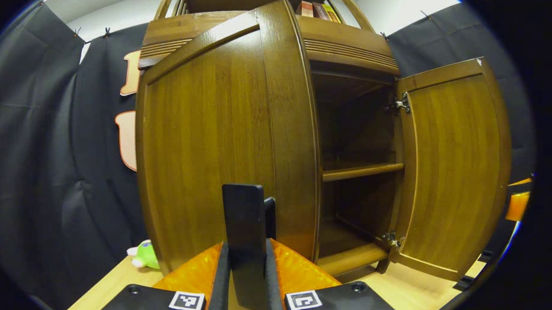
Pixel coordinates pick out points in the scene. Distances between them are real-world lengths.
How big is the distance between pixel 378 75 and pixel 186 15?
1.450 ft

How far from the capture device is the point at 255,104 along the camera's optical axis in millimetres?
172

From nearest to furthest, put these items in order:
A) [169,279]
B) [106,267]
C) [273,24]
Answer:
[169,279]
[273,24]
[106,267]

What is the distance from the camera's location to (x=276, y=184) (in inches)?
6.42

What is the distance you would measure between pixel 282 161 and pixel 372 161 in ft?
1.446

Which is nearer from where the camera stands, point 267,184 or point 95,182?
point 267,184

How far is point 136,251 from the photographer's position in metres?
0.447

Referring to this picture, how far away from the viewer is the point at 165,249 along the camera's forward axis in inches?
9.89

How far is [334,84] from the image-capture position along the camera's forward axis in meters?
0.421

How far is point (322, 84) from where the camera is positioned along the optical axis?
421 millimetres

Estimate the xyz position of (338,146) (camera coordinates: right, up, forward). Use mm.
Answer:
(236, 36, 693)

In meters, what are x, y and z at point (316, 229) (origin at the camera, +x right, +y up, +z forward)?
(0.038, -0.073, 0.154)

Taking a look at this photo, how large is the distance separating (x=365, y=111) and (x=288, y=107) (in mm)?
456

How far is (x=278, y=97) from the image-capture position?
160 mm

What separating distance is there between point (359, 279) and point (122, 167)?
1.054m

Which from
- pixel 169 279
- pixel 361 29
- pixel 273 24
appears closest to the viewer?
pixel 169 279

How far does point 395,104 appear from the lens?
388mm

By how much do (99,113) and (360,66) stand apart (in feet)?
3.573

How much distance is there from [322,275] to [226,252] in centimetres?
7.0

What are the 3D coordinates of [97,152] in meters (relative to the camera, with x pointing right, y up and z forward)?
(-0.844, 0.012, 0.628)

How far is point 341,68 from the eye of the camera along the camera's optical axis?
340mm

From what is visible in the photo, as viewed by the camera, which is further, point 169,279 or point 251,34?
point 251,34
